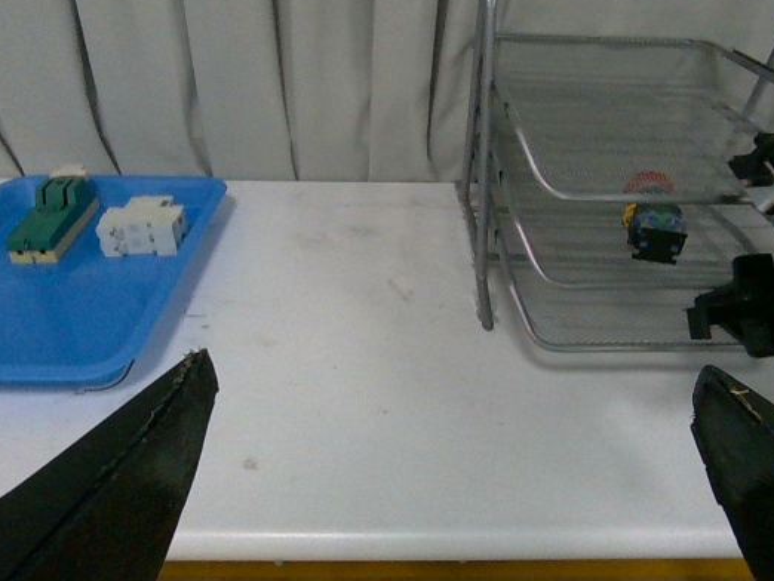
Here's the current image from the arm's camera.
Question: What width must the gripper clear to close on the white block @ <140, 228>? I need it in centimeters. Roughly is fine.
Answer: My estimate is 8 cm.

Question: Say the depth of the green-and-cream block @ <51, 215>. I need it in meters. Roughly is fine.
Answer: Roughly 0.61 m from the viewpoint.

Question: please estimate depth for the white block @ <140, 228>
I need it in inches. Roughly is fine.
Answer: Its depth is about 23 in.

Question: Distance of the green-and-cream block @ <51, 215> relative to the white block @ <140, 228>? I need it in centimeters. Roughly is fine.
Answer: Around 11 cm.

